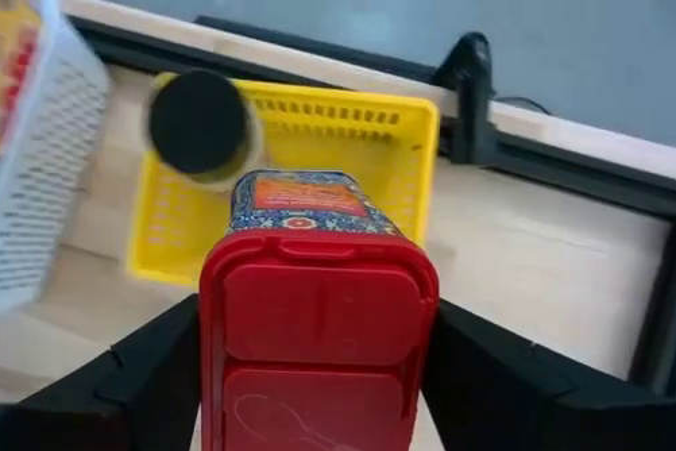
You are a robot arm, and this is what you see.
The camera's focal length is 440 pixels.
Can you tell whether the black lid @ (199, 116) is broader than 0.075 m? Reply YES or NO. NO
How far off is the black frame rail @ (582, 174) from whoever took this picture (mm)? ~253 mm
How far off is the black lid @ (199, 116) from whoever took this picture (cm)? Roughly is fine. ~18 cm
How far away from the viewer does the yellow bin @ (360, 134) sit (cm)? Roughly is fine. ~27 cm
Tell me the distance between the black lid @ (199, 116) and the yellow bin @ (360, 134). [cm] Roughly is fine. ~12 cm
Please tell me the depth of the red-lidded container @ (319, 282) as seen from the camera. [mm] ~81 mm
